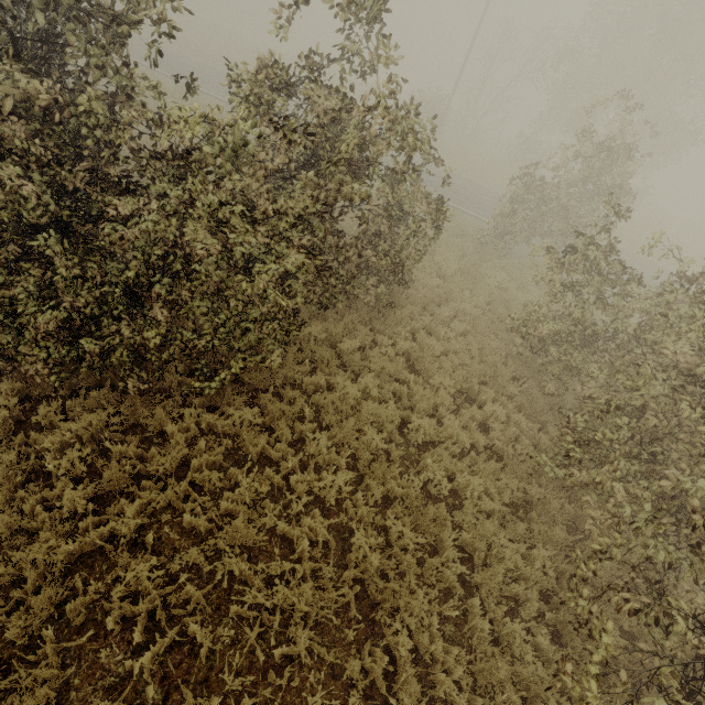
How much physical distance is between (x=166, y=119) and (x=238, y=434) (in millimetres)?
4918

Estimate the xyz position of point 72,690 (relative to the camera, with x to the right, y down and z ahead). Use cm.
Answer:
(-292, 352, 367)

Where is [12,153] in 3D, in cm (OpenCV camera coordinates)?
(-388, -227, 402)

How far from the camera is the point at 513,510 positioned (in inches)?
239

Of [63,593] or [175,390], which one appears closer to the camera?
[63,593]

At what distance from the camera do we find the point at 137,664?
3713mm

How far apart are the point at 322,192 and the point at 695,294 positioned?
247 inches

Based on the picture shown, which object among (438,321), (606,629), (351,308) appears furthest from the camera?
(438,321)

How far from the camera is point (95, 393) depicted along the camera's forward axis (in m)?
5.74

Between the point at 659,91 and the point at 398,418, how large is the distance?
1055 inches

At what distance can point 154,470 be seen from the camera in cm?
512

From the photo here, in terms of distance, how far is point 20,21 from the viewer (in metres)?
4.38

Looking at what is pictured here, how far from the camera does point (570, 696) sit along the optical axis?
479cm

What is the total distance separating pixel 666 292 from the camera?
6148 millimetres

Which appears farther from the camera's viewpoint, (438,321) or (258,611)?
(438,321)

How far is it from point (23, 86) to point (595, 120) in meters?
28.8

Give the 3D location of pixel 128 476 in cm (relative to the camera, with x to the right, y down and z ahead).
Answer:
(-328, 181, 516)

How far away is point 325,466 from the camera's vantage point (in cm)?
626

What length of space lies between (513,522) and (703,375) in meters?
3.51

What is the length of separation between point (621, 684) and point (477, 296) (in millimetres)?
10032

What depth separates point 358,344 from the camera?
809 cm

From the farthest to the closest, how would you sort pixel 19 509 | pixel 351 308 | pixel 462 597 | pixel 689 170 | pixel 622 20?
pixel 689 170 > pixel 622 20 > pixel 351 308 > pixel 462 597 > pixel 19 509

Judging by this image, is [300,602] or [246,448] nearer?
[300,602]
